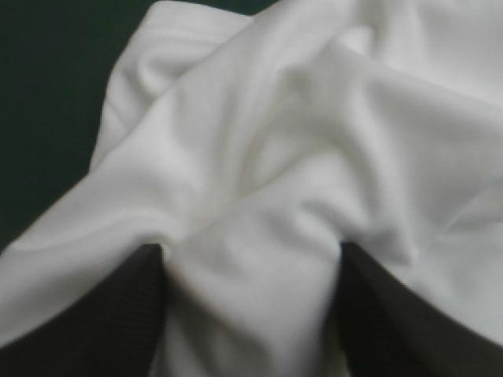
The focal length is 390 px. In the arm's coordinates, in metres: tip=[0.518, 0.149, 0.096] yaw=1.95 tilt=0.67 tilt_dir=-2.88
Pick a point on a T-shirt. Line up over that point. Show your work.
T-shirt: pixel (275, 141)
Spot straight below the gripper: (253, 271)
Offset right in the image ≈ 0.008 m
Offset up in the image ≈ 0.042 m
Image right, in the arm's axes = (cos(yaw), sin(yaw)) = (cos(1.95), sin(1.95)) = (-0.370, 0.929)
Image up, in the arm's axes = (-sin(yaw), cos(yaw)) = (-0.929, -0.370)
Move = offset right × image right + offset up × image up = 0.008 × (-0.370, 0.929) + 0.042 × (-0.929, -0.370) = (-0.042, -0.008) m
Target = tip + move = (0.518, 0.149) + (-0.042, -0.008) = (0.476, 0.141) m
Distance to move = √((-0.042)² + (-0.008)²) = 0.043 m
Lined up before the move (within 0.02 m)? 0.043 ≥ 0.02, so no
